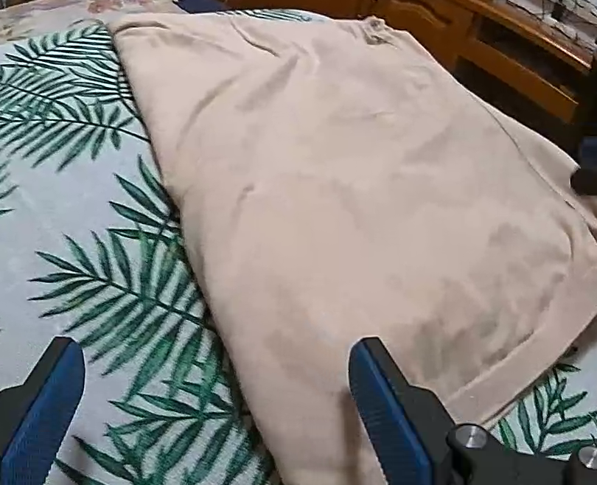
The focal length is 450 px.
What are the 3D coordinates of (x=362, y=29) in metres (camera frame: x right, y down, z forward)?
(0.067, -0.197, 0.393)

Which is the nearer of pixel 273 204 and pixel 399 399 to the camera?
pixel 399 399

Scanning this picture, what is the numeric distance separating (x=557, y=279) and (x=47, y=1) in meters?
1.467

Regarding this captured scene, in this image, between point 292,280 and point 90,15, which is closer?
point 292,280

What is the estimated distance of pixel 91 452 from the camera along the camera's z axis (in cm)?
11.7

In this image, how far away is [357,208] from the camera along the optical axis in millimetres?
202

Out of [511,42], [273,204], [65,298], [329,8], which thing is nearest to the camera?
[65,298]

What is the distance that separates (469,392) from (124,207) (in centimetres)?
16.5

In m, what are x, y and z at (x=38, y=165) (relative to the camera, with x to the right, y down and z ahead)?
(-0.129, -0.039, 0.200)

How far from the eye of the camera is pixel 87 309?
0.500ft

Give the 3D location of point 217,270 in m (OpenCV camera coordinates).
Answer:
(-0.029, 0.010, 0.166)

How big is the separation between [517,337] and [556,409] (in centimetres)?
4.1

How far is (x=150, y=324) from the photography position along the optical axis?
15.6 centimetres

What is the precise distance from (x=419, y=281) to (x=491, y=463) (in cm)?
10.7

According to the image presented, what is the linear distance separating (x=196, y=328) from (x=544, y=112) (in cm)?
137.1

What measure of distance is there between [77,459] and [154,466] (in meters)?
0.024

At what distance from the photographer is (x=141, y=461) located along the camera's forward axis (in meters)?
0.121

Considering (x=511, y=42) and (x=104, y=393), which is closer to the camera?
(x=104, y=393)

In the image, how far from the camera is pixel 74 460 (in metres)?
0.113

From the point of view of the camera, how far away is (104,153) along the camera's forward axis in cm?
21.9

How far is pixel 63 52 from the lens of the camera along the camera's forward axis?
11.58 inches

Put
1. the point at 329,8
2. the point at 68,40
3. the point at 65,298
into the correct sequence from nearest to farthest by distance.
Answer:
1. the point at 65,298
2. the point at 68,40
3. the point at 329,8

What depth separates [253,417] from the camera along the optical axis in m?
0.135
